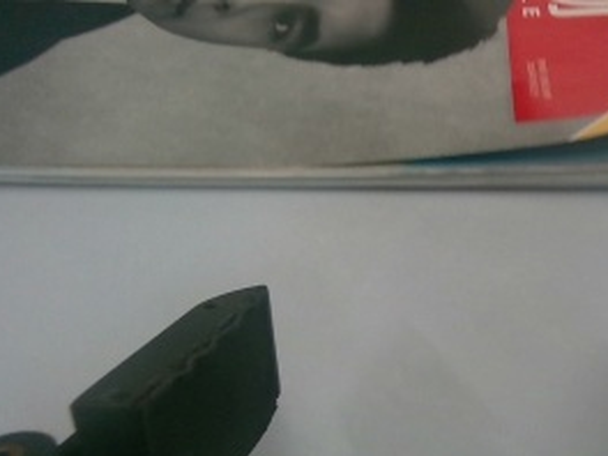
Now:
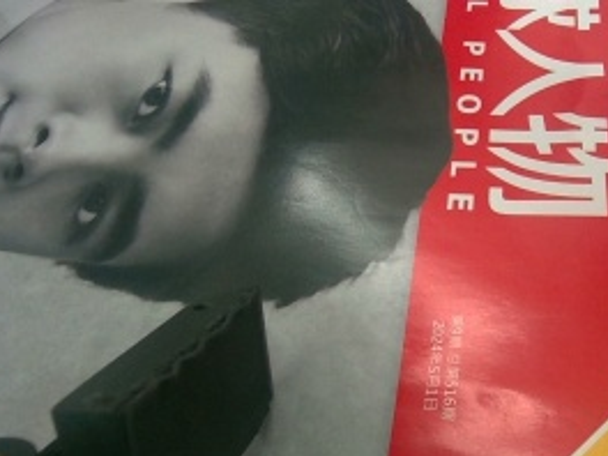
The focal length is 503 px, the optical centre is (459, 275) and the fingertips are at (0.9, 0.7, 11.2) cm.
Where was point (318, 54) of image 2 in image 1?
out of view
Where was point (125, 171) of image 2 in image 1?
[301, 5]
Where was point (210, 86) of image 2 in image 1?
out of view
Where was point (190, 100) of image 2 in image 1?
out of view
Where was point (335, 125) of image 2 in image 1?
out of view
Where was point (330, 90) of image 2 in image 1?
out of view
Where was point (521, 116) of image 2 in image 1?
out of view
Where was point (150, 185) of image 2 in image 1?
[321, 12]
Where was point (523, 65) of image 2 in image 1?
out of view
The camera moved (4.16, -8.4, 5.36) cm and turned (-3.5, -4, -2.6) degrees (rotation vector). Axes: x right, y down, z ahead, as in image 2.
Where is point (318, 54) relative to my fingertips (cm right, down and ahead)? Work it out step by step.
In image 1: out of view, so can't triangulate
Depth by eye: about 13.5 cm
Right of the camera = (x - centre x) * depth / focal length = (318 - 459) * 13.5 / 503 = -3.8 cm
Down from the camera = (y - centre y) * depth / focal length = (54 - 275) * 13.5 / 503 = -5.9 cm
From the fingertips = (right, down, depth) - fingertips = (-3.8, -5.9, 13.5) - (0.9, 0.7, 11.2) = (-4.7, -6.6, 2.3) cm
Between the fingers? no
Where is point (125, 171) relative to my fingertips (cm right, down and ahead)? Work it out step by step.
In image 1: (301, 5)
Lens distortion: small
Corrected for the turn = (301, 5) rotated by (3.5, 4, 2.6) degrees = (347, -37)
Shift in x = 347 - 125 = 222 px
Pixels from centre = 347 - 459 = -112 px
Depth = (focal length * move right - pixels from centre * move ahead) / shift = (503 * 4.16 - (-112) * 5.36) / 222 = (2092.48 - (-600.32)) / 222 = 2692.8 / 222 = 12.1 cm
Right of the camera = (x - centre x) * depth / focal length = (125 - 459) * 12.1 / 503 = -8.0 cm
Down from the camera = (y - centre y) * depth / focal length = (171 - 275) * 12.1 / 503 = -2.5 cm
From the fingertips = (right, down, depth) - fingertips = (-8.0, -2.5, 12.1) - (0.9, 0.7, 11.2) = (-8.9, -3.2, 0.9) cm
Between the fingers? no
